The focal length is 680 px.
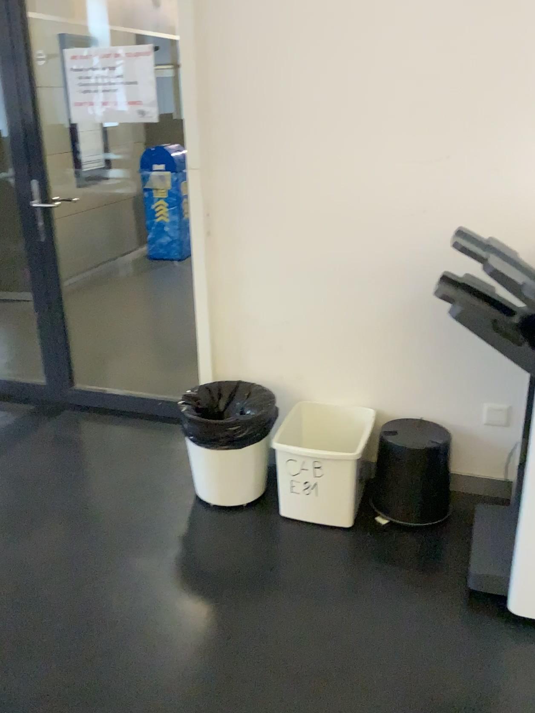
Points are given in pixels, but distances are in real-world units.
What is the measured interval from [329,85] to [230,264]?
0.75 metres

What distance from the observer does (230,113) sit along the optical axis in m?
2.45

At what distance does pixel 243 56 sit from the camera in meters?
2.37

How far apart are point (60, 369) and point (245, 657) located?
198 centimetres

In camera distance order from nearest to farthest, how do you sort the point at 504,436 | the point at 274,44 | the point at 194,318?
1. the point at 274,44
2. the point at 504,436
3. the point at 194,318

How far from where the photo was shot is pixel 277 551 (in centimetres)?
236

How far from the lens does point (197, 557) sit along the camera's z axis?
2.33 metres

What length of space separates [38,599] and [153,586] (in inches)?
14.1

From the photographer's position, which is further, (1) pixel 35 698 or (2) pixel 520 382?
(2) pixel 520 382

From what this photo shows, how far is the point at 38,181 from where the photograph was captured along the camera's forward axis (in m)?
3.17

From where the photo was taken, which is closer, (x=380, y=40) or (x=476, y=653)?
(x=476, y=653)

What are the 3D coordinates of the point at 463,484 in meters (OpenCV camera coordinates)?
(0.76, 0.50, 2.65)

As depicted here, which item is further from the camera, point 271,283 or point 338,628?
point 271,283

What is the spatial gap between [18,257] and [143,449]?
1246mm

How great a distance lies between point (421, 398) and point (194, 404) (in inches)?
34.5

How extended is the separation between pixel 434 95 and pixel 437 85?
0.03 metres

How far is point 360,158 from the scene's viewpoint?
237 centimetres

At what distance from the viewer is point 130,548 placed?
2.37 m

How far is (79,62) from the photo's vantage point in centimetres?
289

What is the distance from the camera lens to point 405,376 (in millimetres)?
2604

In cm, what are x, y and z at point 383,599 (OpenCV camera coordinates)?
(36, 75, 212)

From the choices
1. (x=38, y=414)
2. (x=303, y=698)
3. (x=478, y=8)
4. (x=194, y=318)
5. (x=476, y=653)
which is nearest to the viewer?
(x=303, y=698)

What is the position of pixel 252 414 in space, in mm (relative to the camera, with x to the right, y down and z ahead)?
(-57, 218, 2569)
